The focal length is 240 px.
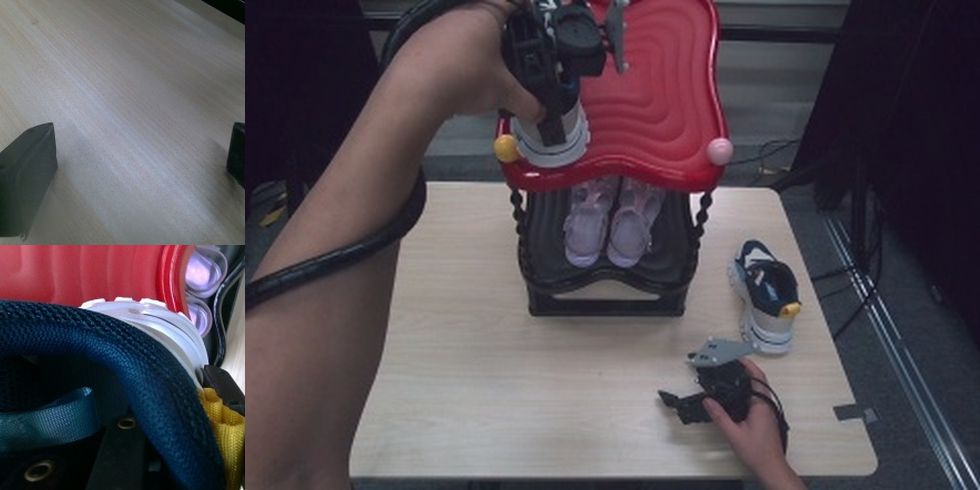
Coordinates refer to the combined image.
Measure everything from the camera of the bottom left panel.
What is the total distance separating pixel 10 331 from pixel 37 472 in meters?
0.038

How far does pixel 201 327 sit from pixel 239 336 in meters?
0.138

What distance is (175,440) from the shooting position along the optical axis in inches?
2.42

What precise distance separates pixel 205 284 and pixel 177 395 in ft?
0.999

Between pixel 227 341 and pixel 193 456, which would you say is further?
pixel 227 341

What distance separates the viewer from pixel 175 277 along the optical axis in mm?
166

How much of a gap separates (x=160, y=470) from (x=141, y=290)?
0.140 meters

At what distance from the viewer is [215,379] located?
0.097 m

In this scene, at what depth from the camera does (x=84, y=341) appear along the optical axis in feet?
0.237

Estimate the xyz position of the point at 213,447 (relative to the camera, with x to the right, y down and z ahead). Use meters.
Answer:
(0.025, 0.022, 0.062)

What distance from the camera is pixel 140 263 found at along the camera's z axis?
17.4 cm

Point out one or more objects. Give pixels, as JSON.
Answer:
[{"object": "navy mesh collar", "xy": [148, 375]}]

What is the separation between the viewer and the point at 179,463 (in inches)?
2.39

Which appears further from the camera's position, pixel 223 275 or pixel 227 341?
pixel 227 341

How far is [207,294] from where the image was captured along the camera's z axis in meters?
0.329

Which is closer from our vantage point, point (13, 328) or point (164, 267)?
point (13, 328)

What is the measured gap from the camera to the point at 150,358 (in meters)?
0.069

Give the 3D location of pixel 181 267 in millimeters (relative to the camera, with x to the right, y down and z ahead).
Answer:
(41, -70, 166)
